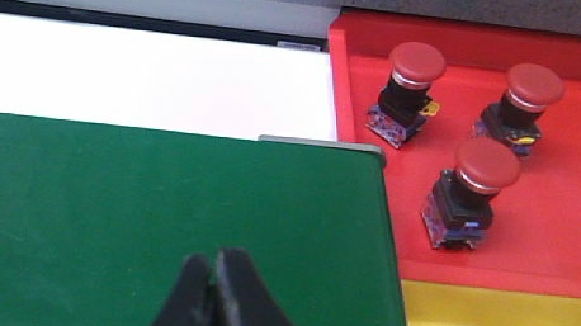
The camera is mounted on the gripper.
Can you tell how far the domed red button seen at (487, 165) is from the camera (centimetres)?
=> about 37.0 centimetres
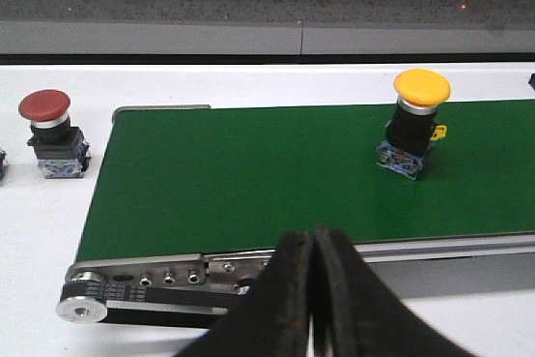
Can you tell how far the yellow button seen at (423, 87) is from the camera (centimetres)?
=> about 32.2 centimetres
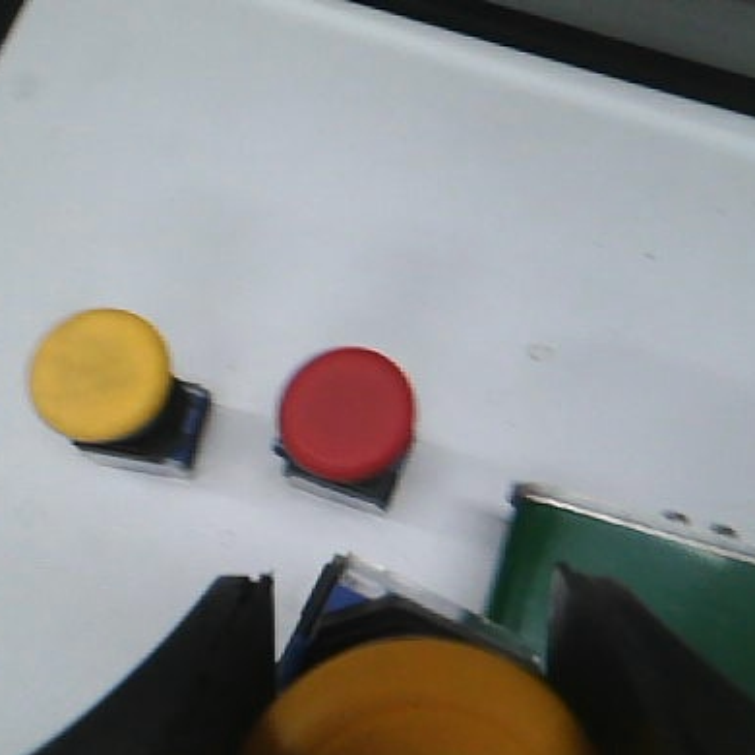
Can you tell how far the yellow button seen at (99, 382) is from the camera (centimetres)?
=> about 26.0 centimetres
